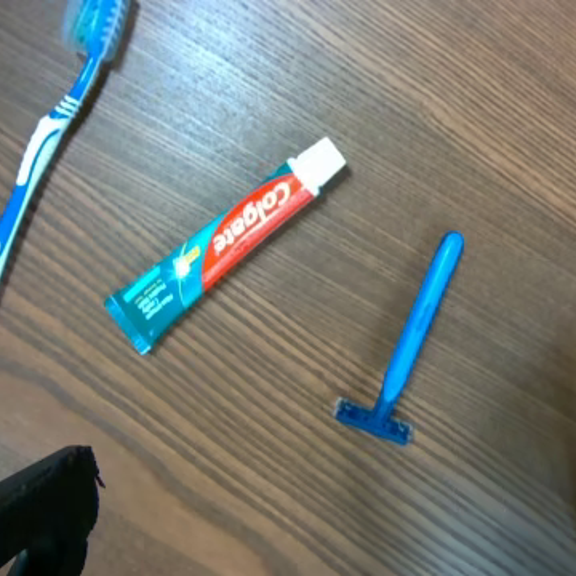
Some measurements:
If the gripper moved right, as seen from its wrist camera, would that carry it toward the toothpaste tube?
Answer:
no
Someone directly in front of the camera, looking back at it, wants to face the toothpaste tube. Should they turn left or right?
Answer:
right
